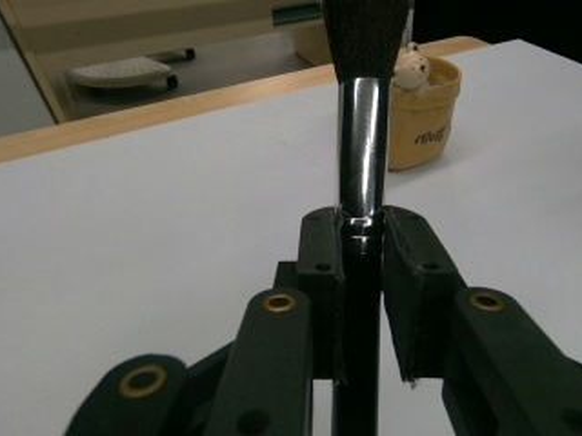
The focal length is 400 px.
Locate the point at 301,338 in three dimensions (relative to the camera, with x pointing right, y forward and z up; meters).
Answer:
(0.002, 0.061, -0.019)

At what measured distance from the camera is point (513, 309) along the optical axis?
6.4cm

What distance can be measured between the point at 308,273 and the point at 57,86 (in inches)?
67.98

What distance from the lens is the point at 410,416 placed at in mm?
198

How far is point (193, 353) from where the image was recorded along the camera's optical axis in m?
0.233

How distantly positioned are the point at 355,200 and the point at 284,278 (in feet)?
0.080

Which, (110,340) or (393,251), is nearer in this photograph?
(393,251)

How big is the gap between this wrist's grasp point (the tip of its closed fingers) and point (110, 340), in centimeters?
19.1

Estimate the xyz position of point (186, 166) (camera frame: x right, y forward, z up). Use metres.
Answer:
(-0.096, 0.373, 0.048)

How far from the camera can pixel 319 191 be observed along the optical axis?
0.337 meters

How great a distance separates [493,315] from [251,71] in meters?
2.117

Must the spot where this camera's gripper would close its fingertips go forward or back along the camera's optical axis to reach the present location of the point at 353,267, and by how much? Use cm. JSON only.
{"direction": "back", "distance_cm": 2.1}

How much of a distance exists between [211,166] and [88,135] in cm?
18.1

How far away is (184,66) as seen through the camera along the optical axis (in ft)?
6.850

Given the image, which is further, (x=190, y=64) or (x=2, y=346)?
(x=190, y=64)

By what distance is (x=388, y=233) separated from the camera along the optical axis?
0.293 ft

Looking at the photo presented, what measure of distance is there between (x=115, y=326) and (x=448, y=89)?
0.296 meters

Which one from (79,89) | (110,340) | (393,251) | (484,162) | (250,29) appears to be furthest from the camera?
(79,89)

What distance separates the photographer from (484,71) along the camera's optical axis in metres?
0.506

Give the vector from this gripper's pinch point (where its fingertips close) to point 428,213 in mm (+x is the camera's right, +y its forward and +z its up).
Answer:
(92, 198, 11)

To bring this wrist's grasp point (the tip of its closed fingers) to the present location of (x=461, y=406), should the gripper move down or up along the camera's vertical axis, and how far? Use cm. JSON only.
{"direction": "down", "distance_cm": 2.5}

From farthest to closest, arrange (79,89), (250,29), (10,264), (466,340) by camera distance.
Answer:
(79,89) > (250,29) > (10,264) > (466,340)

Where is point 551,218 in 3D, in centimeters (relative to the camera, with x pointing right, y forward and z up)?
(20.8, 29.8, -0.1)

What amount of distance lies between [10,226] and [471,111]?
0.452 meters

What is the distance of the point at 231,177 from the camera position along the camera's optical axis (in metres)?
0.357

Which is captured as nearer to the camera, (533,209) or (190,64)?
(533,209)

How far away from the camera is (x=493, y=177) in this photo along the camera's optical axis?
340 mm
